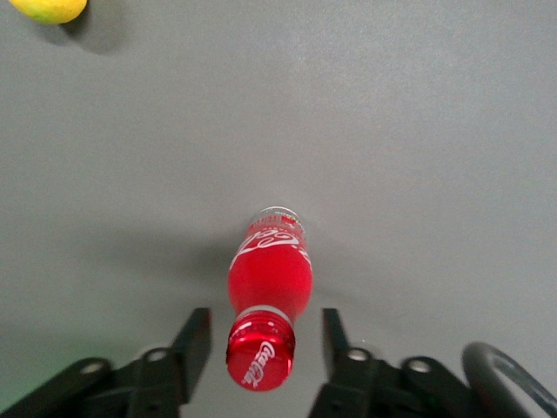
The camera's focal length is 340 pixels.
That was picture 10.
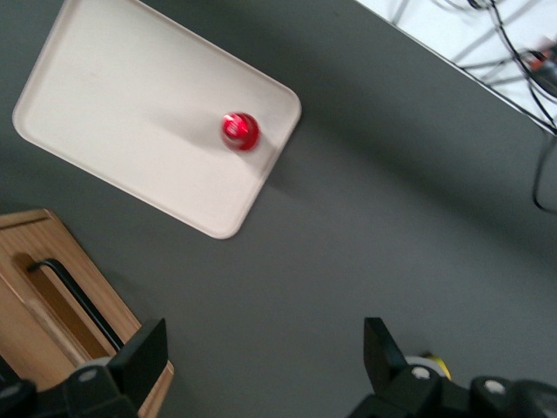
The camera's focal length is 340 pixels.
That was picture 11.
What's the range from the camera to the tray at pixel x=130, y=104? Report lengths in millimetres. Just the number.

520

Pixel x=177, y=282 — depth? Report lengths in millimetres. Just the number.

562

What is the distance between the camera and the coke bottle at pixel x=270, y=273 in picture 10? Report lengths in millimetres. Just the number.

166

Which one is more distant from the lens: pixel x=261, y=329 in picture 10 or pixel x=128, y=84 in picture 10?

pixel x=128, y=84 in picture 10

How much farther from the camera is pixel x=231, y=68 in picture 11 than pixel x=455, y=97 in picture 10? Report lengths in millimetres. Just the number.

242

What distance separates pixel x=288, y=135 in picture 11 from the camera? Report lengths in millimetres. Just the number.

545

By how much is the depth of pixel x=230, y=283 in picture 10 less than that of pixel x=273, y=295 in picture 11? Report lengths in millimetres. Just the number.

397

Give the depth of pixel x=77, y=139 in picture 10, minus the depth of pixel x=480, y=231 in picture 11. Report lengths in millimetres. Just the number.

-302

